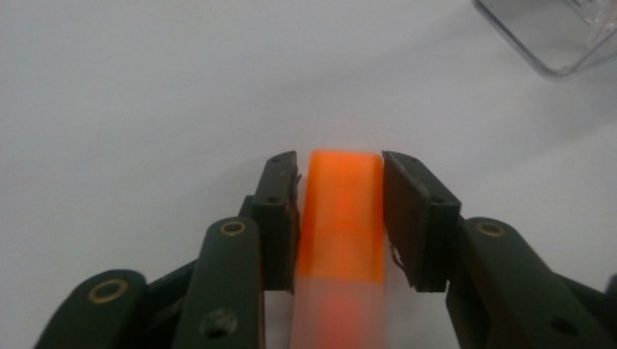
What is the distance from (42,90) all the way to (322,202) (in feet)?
0.441

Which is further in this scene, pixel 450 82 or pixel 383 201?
pixel 450 82

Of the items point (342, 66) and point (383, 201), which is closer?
point (383, 201)

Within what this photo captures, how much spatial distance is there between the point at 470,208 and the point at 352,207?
52 mm

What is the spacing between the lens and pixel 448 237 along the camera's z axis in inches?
2.83

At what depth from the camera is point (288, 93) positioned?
0.434 feet

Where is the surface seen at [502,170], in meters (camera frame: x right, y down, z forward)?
(0.072, -0.001, 0.117)

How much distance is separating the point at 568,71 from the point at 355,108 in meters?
0.090

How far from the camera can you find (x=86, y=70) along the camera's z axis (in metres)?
0.139

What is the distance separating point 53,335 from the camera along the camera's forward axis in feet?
0.153

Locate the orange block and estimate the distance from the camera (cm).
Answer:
[345,211], 8.5 cm

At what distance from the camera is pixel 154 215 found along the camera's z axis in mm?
111

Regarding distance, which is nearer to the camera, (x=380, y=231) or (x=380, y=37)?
(x=380, y=231)

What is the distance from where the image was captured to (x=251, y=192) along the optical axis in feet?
0.374

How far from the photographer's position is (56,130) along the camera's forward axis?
12.6 cm

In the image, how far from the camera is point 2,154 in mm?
121

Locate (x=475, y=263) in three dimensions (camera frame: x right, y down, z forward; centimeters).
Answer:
(3.2, 1.7, 6.1)

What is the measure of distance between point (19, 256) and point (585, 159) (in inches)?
8.07
